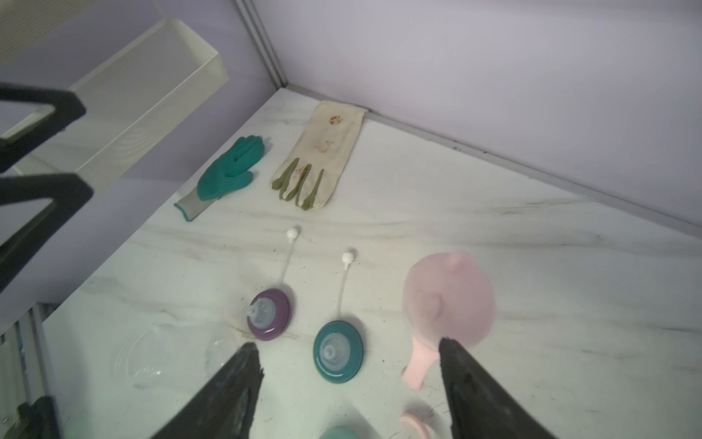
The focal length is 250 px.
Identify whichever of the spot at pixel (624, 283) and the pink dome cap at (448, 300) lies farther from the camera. the spot at pixel (624, 283)
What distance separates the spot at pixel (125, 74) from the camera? about 44.7 cm
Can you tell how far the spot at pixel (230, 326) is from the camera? about 38.8 cm
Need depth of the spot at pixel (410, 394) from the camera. about 29.3 cm
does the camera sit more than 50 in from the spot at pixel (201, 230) no
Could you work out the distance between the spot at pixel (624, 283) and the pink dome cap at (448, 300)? about 29.5 cm
